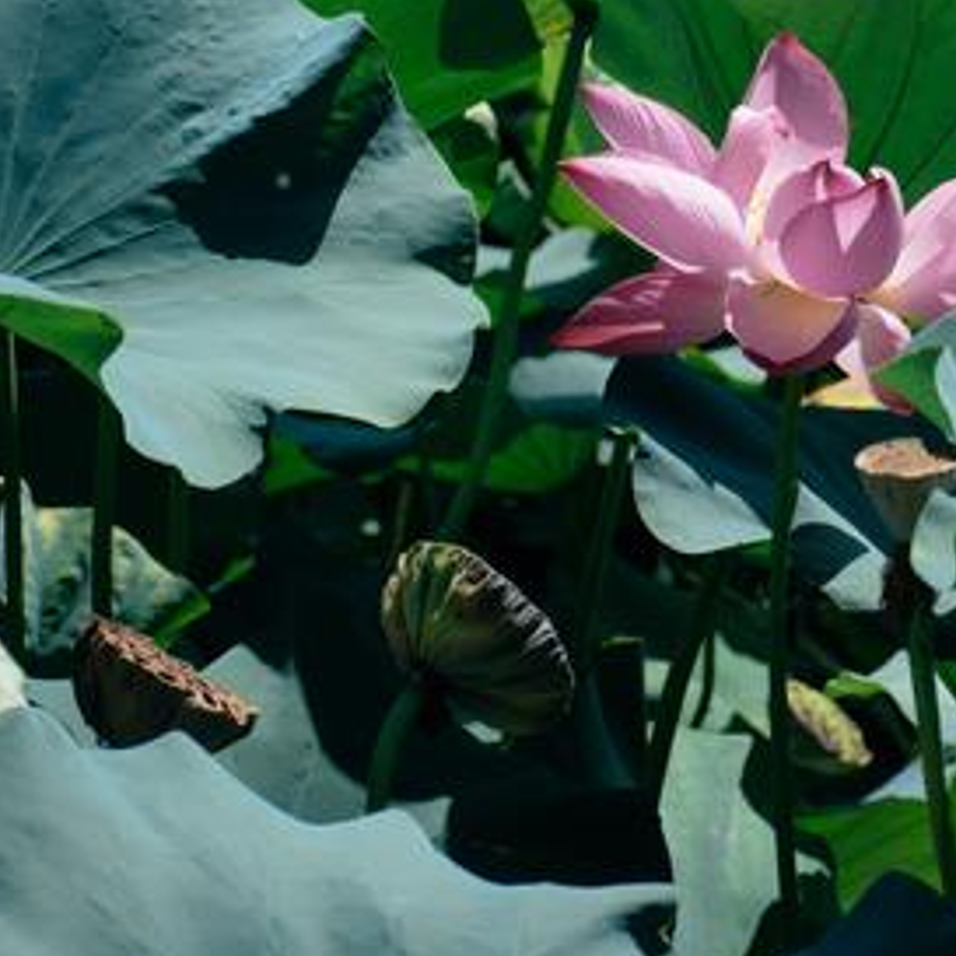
The segment joining the brown withered pod at (152, 691) and the pink lotus flower at (807, 232) has a length of 0.30 m.
Taking depth into account, the lotus seed pod at (474, 639) and the green stem at (782, 639) are 0.14 m apart.
